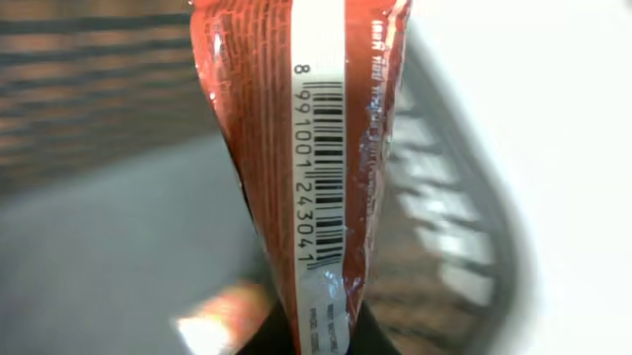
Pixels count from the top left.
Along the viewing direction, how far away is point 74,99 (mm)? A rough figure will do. I'd say 222 millimeters.
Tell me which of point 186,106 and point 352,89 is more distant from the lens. That's point 186,106.
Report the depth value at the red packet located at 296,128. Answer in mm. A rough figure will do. I'd say 61 millimeters.
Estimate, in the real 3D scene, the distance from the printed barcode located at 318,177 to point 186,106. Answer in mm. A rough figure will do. ~293 millimeters
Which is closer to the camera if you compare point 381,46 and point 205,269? Closer: point 381,46
